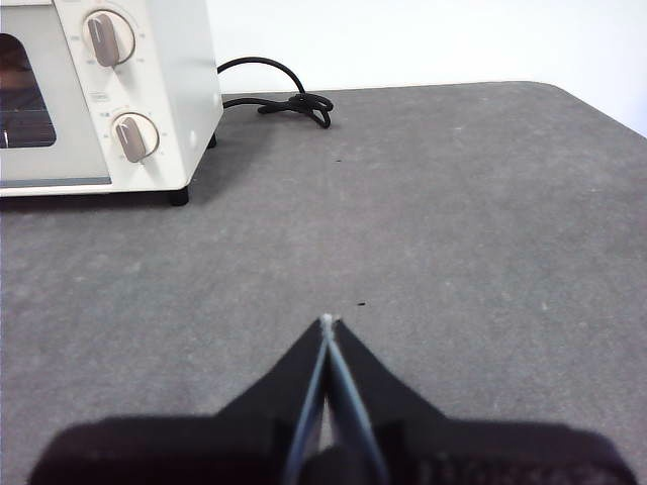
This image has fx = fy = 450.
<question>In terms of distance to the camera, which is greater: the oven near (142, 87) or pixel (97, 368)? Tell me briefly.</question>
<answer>The oven near (142, 87) is the more distant one.</answer>
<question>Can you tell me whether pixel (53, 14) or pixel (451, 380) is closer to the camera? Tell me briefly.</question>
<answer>Going with pixel (451, 380).</answer>
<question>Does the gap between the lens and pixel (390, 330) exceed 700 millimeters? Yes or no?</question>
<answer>no</answer>
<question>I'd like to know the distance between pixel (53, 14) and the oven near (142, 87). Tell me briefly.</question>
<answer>Best guess: 74 millimeters.</answer>
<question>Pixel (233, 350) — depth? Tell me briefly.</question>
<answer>It's 285 millimeters away.</answer>
